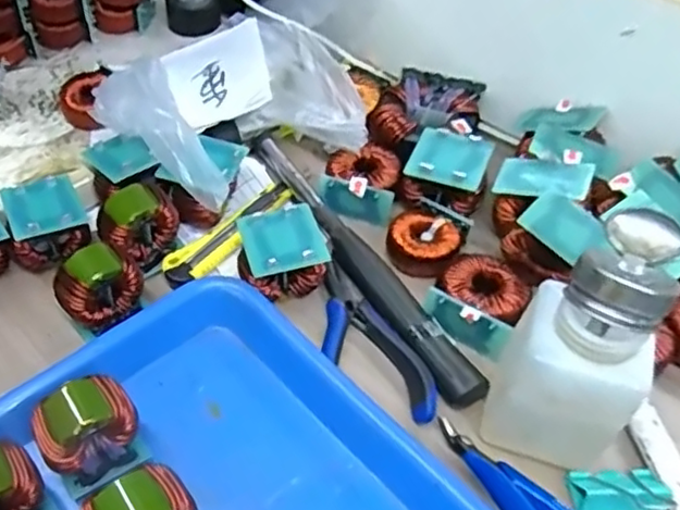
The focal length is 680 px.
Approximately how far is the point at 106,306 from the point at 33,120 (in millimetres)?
191

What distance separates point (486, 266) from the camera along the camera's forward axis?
42.6cm

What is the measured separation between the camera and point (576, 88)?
0.490m

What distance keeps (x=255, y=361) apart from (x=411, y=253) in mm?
121

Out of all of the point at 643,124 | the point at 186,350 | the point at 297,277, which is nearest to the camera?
the point at 186,350

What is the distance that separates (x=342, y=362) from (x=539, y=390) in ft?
0.363

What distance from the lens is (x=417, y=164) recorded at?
1.473 ft

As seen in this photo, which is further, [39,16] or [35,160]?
[39,16]

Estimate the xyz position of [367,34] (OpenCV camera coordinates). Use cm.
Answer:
(1.6, -17.0, 56.9)

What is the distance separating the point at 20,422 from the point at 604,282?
0.286 metres

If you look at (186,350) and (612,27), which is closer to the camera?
(186,350)

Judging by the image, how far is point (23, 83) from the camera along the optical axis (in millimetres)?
508

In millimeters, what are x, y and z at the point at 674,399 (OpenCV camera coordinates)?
(177, 81, 403)

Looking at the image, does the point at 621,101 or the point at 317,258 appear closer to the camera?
the point at 317,258

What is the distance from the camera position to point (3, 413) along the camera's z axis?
0.322m

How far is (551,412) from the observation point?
1.097ft

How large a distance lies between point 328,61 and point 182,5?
16.0 centimetres

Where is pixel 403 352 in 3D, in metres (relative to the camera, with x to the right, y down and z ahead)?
(0.033, 0.057, 0.392)

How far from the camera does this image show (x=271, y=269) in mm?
383

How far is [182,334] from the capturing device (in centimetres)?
38.3

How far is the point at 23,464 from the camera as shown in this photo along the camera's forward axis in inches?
11.36

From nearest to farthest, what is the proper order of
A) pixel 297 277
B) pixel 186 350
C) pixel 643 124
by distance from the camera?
1. pixel 186 350
2. pixel 297 277
3. pixel 643 124

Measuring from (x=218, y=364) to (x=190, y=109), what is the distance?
0.659 ft
